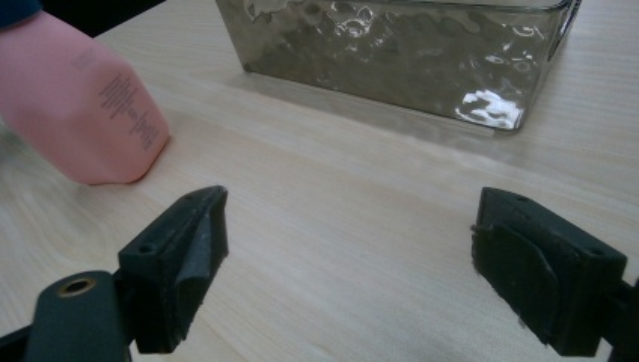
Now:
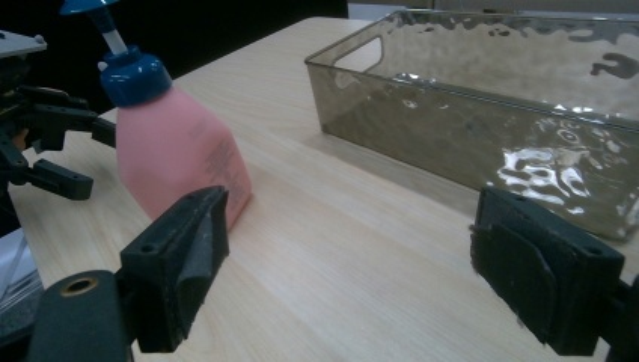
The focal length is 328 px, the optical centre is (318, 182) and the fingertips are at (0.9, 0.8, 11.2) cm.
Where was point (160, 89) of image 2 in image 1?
[23, 12]
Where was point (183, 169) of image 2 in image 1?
[72, 104]
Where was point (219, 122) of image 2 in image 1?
[113, 55]
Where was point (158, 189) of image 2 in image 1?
[49, 127]
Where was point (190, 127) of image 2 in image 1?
[73, 56]
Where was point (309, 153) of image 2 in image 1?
[230, 92]
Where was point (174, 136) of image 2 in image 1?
[53, 66]
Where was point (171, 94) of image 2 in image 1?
[40, 18]
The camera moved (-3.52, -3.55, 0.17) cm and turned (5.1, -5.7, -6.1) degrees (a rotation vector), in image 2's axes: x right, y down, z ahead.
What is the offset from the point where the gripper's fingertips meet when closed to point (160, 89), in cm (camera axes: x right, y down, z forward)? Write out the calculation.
Same point in image 1: (23, 12)
Lens distortion: small
Without the rotation = (23, 12) rotated by (-5.1, 5.7, 6.1) degrees = (103, 33)
Shift in x = 103 − 160 = -57 px
Pixels from centre = 103 − 318 = -215 px
Depth = (focal length × move right − pixels from centre × move ahead) ÷ shift = (328 × (-3.52) − (-215) × 0.17) ÷ (-57) = (-1154.56 − (-36.55)) ÷ (-57) = -1118.01 ÷ (-57) = 19.6 cm
Right of the camera = (x − centre x) × depth ÷ focal length = (160 − 318) × 19.6 ÷ 328 = -9.4 cm
Down from the camera = (y − centre y) × depth ÷ focal length = (89 − 182) × 19.6 ÷ 328 = -5.6 cm
From the fingertips = (right, down, depth) − fingertips = (-9.4, -5.6, 19.6) − (0.9, 0.8, 11.2) = (-10.3, -6.4, 8.4) cm
Between the fingers? no
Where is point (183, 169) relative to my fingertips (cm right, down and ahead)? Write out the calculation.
Same point in image 1: (72, 104)
Lens distortion: small
Without the rotation = (72, 104) rotated by (-5.1, 5.7, 6.1) degrees = (131, 116)
Shift in y = 116 − 169 = -53 px
Pixels from centre = 116 − 182 = -66 px
Depth = (focal length × move down − pixels from centre × move ahead) ÷ shift = (328 × (-3.55) − (-66) × 0.17) ÷ (-53) = (-1164.4 − (-11.22)) ÷ (-53) = -1153.18 ÷ (-53) = 21.8 cm
Right of the camera = (x − centre x) × depth ÷ focal length = (183 − 318) × 21.8 ÷ 328 = -9.0 cm
Down from the camera = (y − centre y) × depth ÷ focal length = (169 − 182) × 21.8 ÷ 328 = -0.9 cm
From the fingertips = (right, down, depth) − fingertips = (-9.0, -0.9, 21.8) − (0.9, 0.8, 11.2) = (-9.9, -1.7, 10.6) cm
Between the fingers? no
